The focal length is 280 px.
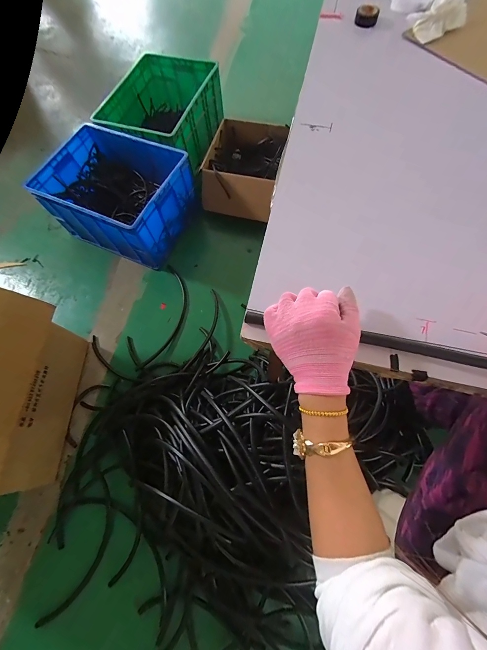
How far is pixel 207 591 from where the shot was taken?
2.456ft

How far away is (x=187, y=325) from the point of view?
107.5 cm

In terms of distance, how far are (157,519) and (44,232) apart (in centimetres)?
128.0

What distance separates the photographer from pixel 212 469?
25.57 inches

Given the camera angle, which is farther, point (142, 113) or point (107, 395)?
point (142, 113)

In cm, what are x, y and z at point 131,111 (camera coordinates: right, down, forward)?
(-55.1, -105.3, 135.9)

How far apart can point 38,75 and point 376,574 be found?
302.8cm

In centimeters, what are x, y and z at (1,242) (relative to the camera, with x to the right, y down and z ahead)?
(-105.2, -35.8, 119.5)

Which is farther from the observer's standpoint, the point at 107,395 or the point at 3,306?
the point at 107,395

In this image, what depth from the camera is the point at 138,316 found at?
110.0 centimetres

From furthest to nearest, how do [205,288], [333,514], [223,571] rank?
[205,288], [223,571], [333,514]

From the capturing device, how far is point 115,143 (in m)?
1.192

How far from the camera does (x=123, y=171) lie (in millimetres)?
1250

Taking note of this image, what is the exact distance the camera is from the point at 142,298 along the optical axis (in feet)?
3.696

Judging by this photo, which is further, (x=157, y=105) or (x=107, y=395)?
(x=157, y=105)

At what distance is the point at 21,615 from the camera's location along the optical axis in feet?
2.512

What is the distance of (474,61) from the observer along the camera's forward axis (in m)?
0.718

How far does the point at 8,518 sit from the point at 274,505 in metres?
0.880

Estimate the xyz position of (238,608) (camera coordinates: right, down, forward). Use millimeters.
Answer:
(-13, 762, 740)

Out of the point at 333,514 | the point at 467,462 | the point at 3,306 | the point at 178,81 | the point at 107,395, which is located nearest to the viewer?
the point at 333,514

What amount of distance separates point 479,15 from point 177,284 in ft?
3.598

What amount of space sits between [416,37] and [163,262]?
977 millimetres

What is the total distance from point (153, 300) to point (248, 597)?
99.5cm
